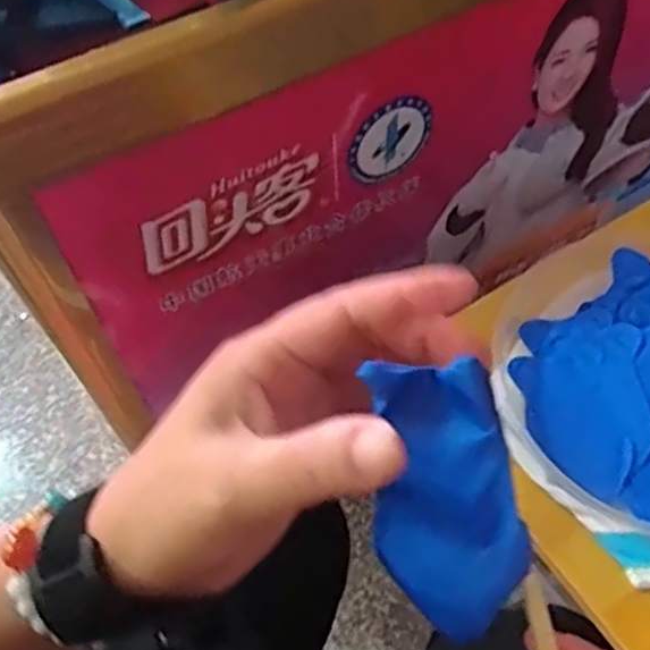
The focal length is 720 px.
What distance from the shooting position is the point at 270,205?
2.002 feet

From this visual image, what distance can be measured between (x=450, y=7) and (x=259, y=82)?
0.166 meters

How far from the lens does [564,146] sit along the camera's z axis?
0.797 m

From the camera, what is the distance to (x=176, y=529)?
0.224 metres

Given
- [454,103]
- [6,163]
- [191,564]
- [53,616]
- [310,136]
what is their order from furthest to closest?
[454,103] → [310,136] → [6,163] → [53,616] → [191,564]

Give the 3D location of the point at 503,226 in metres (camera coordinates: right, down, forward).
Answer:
(0.213, -0.119, 0.853)

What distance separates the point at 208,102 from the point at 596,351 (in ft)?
1.083

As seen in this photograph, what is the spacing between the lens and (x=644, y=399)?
0.506m

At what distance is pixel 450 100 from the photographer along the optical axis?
0.634 m

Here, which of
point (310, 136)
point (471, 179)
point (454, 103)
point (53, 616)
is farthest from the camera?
point (471, 179)

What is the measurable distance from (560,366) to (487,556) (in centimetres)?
32.7

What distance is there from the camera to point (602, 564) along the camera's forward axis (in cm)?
46.6

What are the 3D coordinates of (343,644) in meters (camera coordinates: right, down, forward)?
(0.023, 0.395, 0.892)

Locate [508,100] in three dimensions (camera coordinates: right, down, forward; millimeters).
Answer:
(175, -214, 678)

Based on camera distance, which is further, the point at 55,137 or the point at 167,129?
the point at 167,129

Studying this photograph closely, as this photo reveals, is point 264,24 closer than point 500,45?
Yes

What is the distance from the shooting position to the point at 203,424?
233mm

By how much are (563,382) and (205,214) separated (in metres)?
0.305

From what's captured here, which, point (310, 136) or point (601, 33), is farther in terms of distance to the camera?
point (601, 33)

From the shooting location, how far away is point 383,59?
549mm

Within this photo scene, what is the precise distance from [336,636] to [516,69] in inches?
27.07

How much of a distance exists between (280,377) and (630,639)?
0.332m

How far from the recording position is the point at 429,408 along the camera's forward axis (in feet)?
0.756
